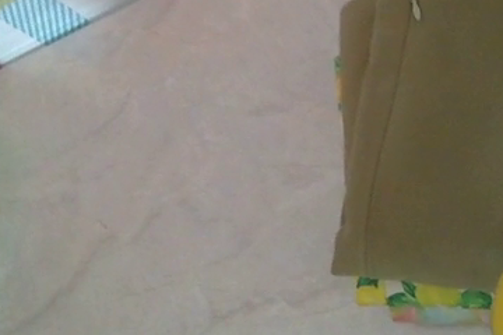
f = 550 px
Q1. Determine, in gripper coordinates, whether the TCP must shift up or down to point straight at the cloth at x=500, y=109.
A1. down

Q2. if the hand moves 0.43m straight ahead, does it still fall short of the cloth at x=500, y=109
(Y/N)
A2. N

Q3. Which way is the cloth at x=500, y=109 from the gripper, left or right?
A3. right

